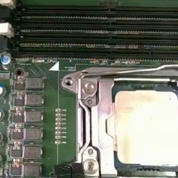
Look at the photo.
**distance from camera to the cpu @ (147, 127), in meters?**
0.174

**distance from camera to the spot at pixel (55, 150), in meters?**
0.171

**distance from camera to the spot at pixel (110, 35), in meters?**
0.188

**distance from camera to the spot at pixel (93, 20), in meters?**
0.189

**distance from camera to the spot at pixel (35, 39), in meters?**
0.181

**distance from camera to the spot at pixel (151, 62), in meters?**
0.189

